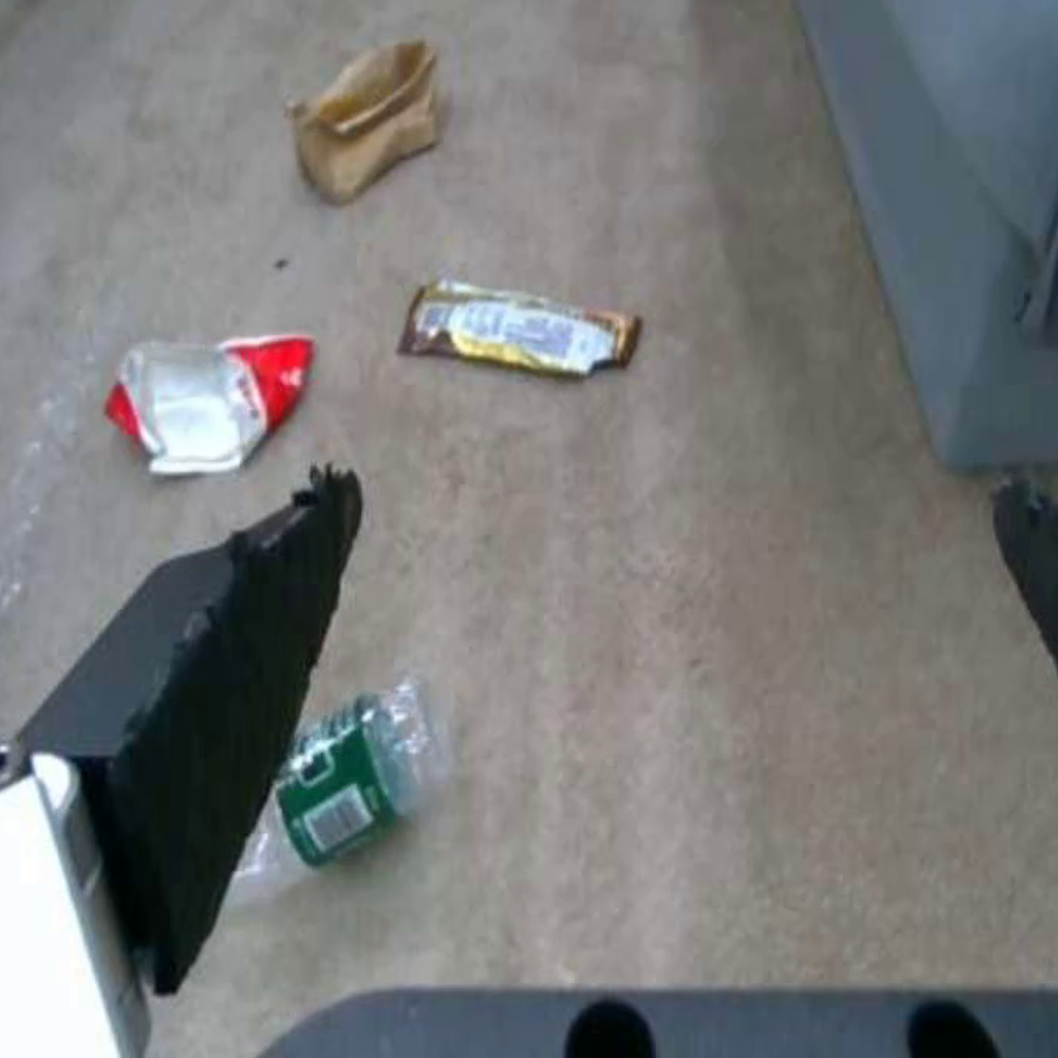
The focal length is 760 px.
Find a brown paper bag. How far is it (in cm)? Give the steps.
Pixel: (371, 120)
Opposite edges: (301, 164), (434, 75)
Size in pixels = sqrt((434 - 301)^2 + (164 - 75)^2) = 160 px
Actual size: about 16.4 cm
Depth = focal length * actual size / size in pixels = 760 * 16.4 / 160 = 77.9 cm
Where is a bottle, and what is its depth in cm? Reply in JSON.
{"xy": [366, 767], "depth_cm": 41.1}
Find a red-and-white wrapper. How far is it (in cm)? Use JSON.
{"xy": [195, 405], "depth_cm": 60.9}
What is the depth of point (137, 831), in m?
0.067
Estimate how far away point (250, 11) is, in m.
1.048
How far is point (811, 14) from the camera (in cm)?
85.8
